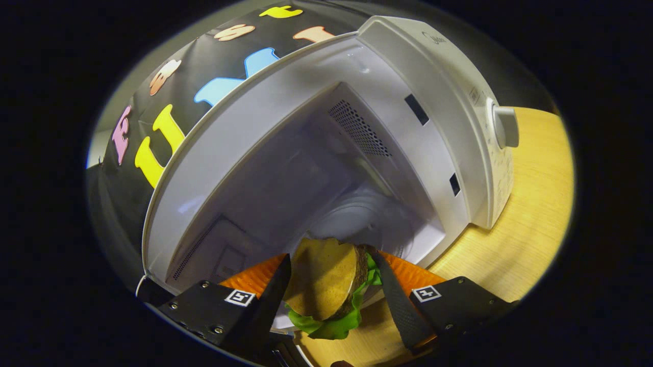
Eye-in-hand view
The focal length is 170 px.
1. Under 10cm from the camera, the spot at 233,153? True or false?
true
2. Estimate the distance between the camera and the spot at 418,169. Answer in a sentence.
Along the camera's viewing axis, the spot at 418,169 is 10.7cm out.
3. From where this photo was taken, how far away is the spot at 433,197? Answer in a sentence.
As far as I can tell, the spot at 433,197 is 11.9cm from the camera.
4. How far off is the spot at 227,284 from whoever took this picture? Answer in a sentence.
Relative to the camera, the spot at 227,284 sits at a depth of 7.5cm.
